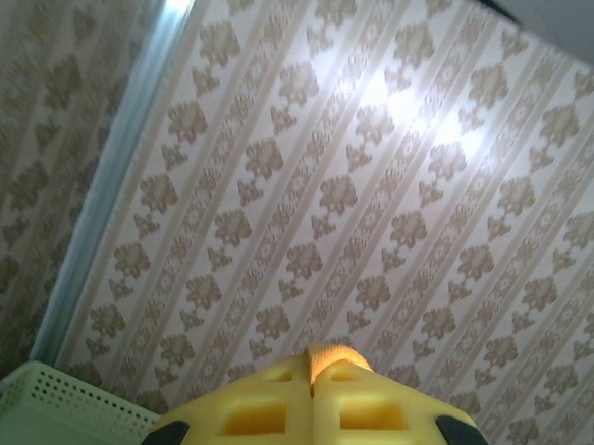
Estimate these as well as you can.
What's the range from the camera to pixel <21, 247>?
0.539m.
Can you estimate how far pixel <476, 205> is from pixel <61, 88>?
0.644m.
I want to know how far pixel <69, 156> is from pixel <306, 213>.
0.370m.
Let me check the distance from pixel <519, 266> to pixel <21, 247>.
0.800m.
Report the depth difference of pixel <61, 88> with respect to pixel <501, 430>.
-0.321m.
